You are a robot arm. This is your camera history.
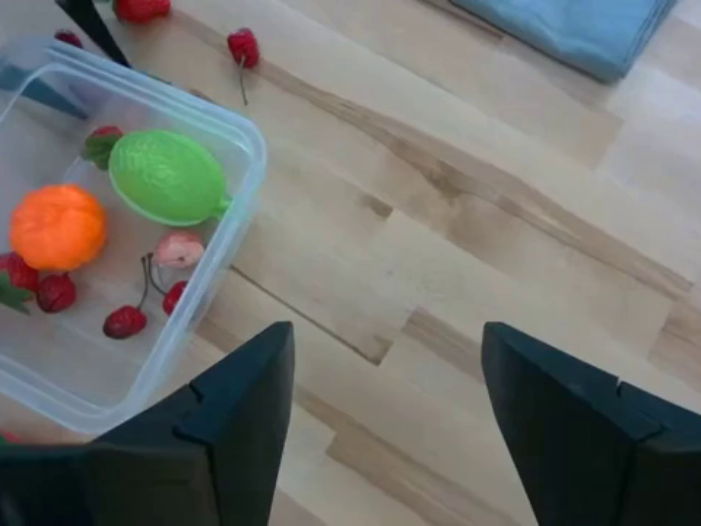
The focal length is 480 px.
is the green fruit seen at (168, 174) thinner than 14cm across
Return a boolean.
True

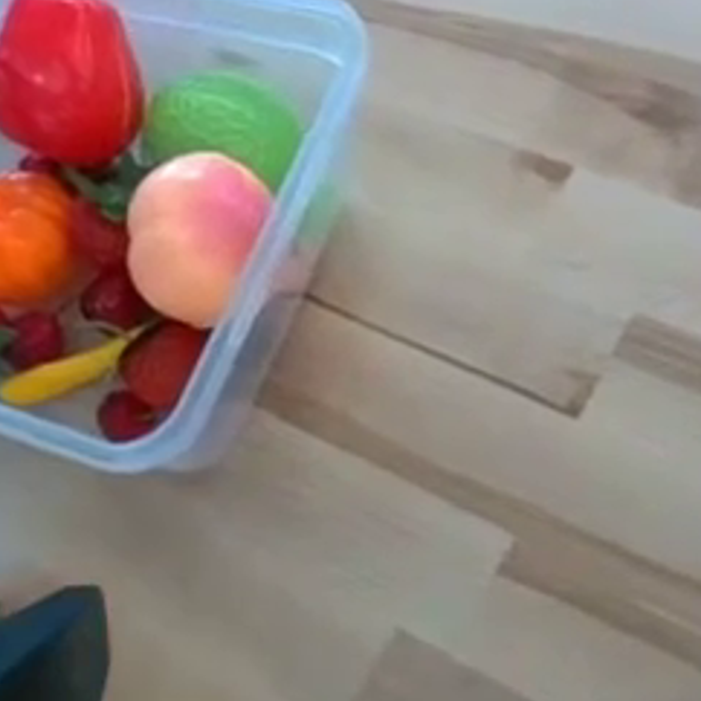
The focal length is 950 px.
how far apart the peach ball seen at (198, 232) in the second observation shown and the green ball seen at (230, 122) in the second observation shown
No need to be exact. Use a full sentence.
As the crow flies, the peach ball seen at (198, 232) in the second observation shown to the green ball seen at (230, 122) in the second observation shown is 6cm.

